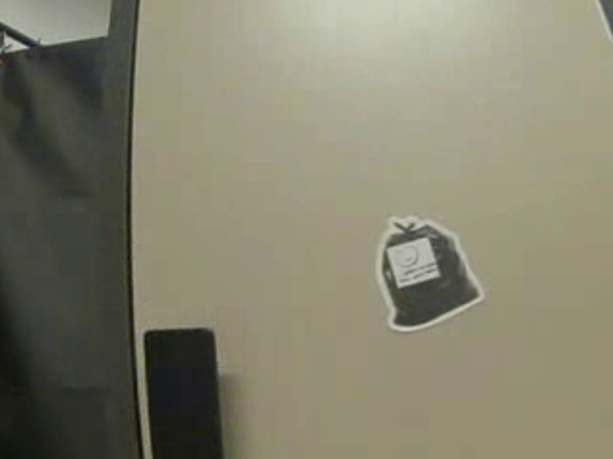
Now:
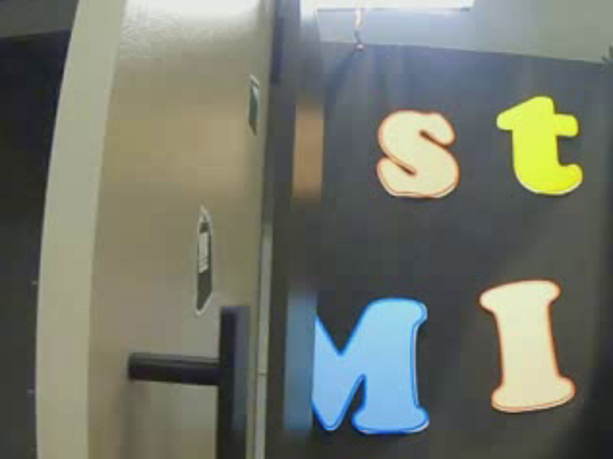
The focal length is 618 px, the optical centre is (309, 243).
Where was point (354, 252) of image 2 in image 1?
hidden
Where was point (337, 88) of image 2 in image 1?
hidden
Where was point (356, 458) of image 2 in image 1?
out of view
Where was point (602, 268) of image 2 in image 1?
out of view
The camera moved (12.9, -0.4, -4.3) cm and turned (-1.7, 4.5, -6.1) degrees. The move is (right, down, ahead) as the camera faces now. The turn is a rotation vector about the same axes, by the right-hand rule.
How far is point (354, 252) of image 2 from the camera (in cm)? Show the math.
In image 1: hidden, so can't triangulate
Depth by eye ≈ 128.6 cm
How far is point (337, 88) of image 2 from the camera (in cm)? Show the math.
In image 1: hidden, so can't triangulate
Depth by eye ≈ 145.7 cm
